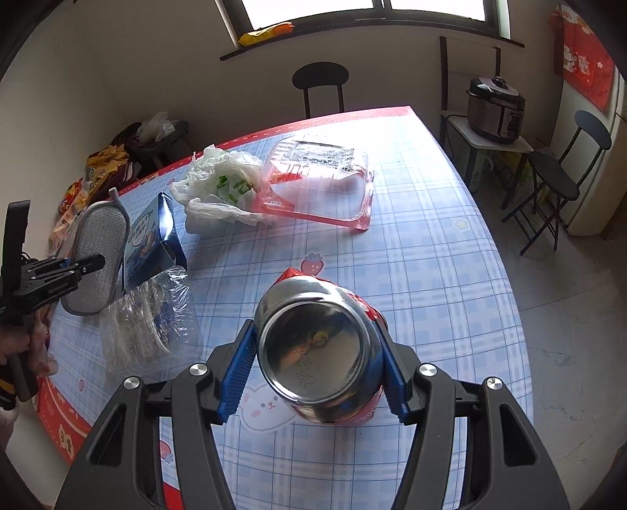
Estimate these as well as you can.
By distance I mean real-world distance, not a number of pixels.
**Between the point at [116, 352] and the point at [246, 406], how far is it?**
About 18.5 centimeters, straight-line.

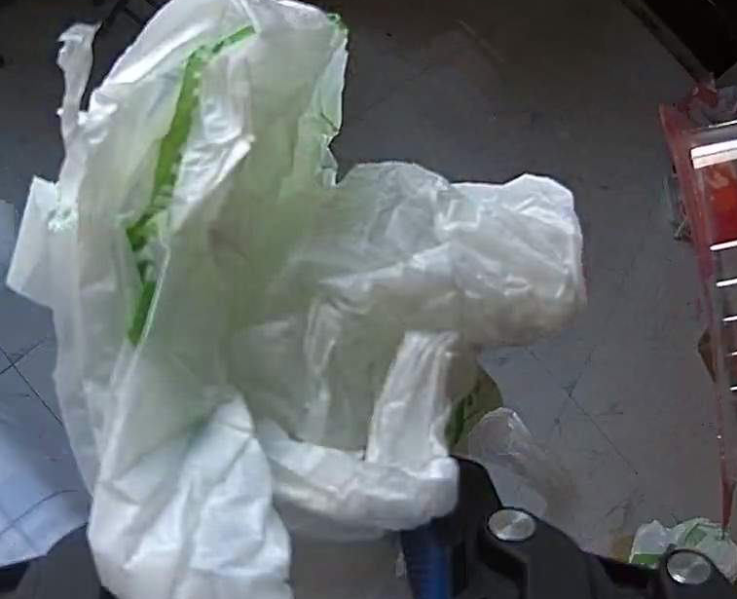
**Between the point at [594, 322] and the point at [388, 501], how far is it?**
About 149.2 centimeters, straight-line.

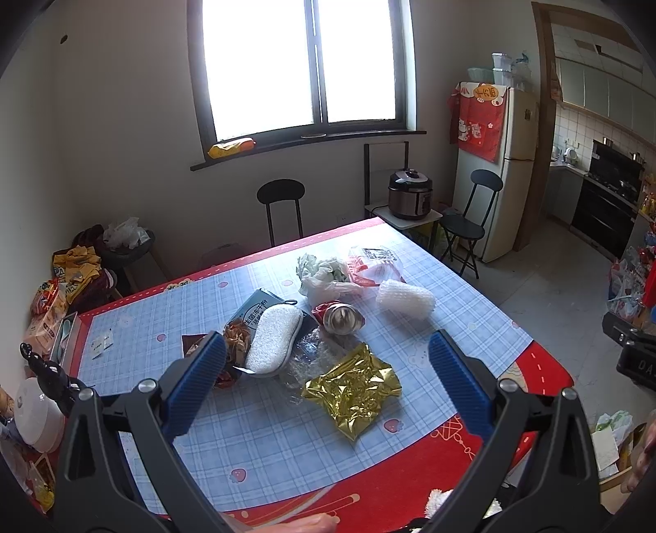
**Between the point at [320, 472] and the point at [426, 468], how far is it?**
About 15.8 centimeters, straight-line.

